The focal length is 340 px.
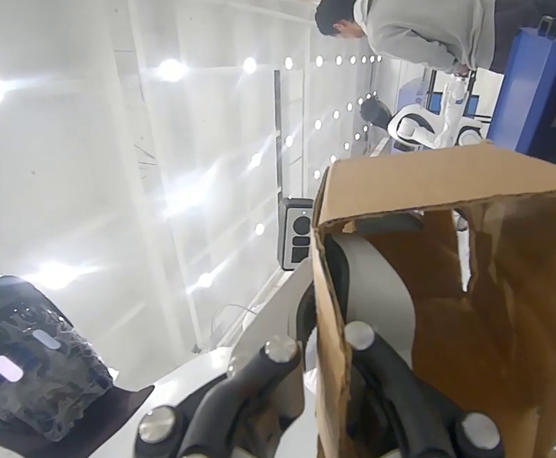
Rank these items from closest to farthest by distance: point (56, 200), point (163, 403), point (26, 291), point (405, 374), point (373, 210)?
point (405, 374)
point (373, 210)
point (163, 403)
point (26, 291)
point (56, 200)

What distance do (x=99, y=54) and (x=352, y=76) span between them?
507.8 centimetres

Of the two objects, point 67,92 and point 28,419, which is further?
point 67,92

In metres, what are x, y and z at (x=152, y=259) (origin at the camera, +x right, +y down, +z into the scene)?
(-1.646, 0.408, 4.567)

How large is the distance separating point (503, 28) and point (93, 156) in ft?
13.197

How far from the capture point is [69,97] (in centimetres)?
376.9

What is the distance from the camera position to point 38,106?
3.557 meters

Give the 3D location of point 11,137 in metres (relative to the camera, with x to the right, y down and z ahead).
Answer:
(-2.595, -0.901, 3.392)

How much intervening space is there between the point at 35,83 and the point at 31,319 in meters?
4.085

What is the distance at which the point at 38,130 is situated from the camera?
3560 millimetres

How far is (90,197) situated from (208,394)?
4.452 metres

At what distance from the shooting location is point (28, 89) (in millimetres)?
3479

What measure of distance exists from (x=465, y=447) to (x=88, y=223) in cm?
447.8

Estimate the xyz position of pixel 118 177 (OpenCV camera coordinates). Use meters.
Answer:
(-1.895, -0.633, 4.203)

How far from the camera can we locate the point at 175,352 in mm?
4886

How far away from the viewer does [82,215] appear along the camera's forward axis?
3.912 m

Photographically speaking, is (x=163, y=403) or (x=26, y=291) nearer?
(x=163, y=403)

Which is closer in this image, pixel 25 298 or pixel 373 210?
pixel 373 210

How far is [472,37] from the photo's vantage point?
1338 millimetres

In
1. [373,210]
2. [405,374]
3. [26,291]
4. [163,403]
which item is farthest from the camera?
[26,291]

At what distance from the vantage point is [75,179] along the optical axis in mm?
3855

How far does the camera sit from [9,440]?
36.5 cm

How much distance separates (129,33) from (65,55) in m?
0.859
